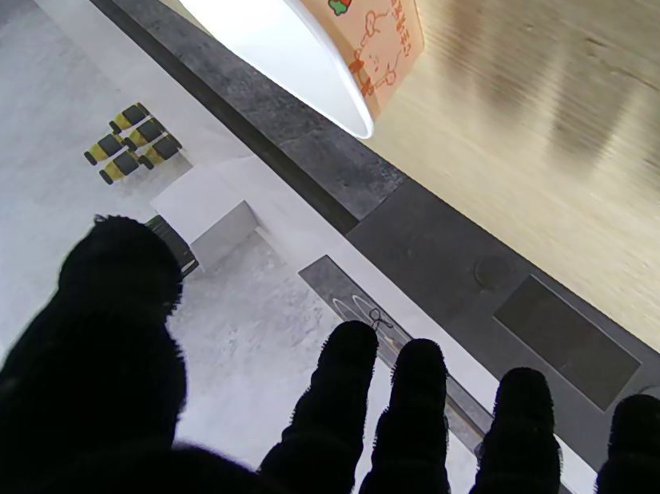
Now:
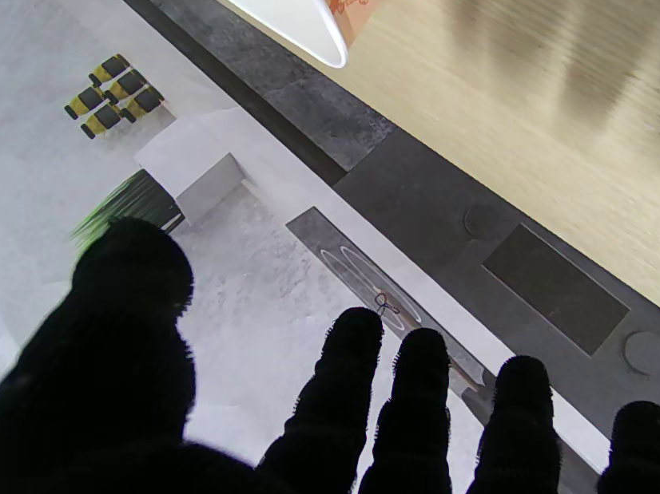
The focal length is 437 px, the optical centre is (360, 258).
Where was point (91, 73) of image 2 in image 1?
[111, 121]
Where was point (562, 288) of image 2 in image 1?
[573, 340]
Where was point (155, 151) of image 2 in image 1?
[171, 197]
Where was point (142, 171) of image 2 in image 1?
[158, 217]
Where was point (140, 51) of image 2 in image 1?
[159, 100]
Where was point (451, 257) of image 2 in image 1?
[462, 307]
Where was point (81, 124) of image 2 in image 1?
[100, 170]
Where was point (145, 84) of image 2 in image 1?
[164, 132]
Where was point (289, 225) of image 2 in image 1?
[302, 273]
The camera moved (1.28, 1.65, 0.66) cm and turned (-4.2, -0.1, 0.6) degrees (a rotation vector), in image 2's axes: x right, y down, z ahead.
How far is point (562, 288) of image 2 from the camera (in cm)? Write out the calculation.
In image 1: (573, 340)
Lens distortion: small
Corrected for the turn = (573, 340) rotated by (4.2, 0.1, -0.6) degrees = (572, 305)
Shift in y = 305 - 288 = 17 px
Pixels from centre = 305 - 258 = 47 px
Depth = (focal length · move down - pixels from centre · move ahead) / shift = (437 · 1.65 - 47 · 0.66) / 17 = (721.05 - 31.02) / 17 = 690.03 / 17 = 40.6 cm
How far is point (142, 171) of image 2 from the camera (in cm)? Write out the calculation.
In image 1: (158, 217)
Lens distortion: small
Corrected for the turn = (158, 217) rotated by (4.2, 0.1, -0.6) degrees = (156, 187)
Shift in y = 187 - 171 = 16 px
Pixels from centre = 187 - 258 = -71 px
Depth = (focal length · move down - pixels from centre · move ahead) / shift = (437 · 1.65 - (-71) · 0.66) / 16 = (721.05 - (-46.86)) / 16 = 767.91 / 16 = 48.0 cm
